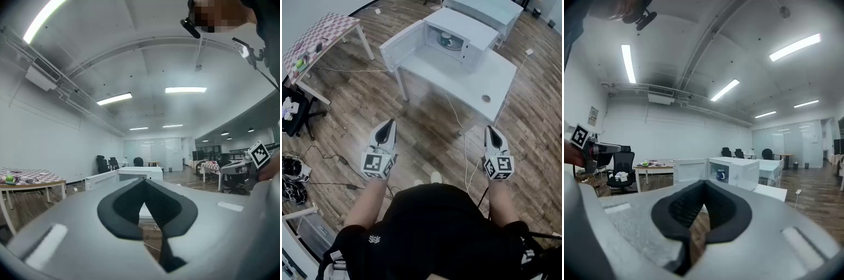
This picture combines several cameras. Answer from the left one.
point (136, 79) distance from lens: 261.3 centimeters.
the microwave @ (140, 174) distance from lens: 75.5 centimeters.
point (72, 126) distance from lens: 282.8 centimeters.
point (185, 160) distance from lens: 578.7 centimeters.
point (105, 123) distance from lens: 415.5 centimeters.
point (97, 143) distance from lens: 421.9 centimeters.
